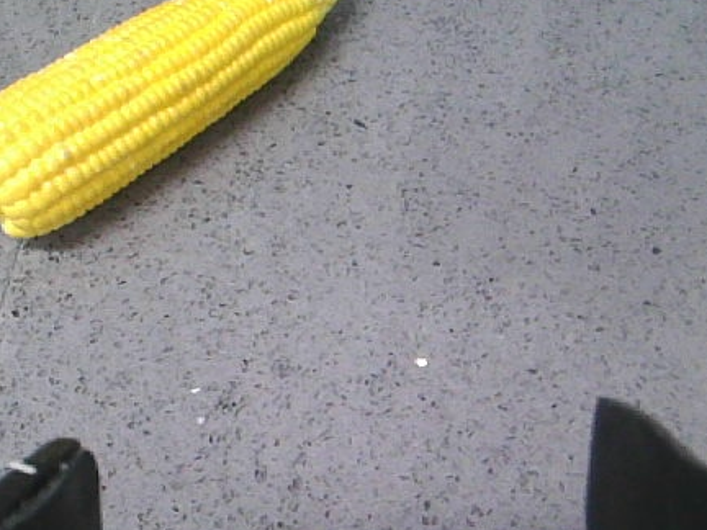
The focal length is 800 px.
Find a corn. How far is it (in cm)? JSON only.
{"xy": [67, 134], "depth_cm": 27.3}
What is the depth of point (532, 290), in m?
0.29
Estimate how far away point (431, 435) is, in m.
0.26
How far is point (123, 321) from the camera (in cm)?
28.2
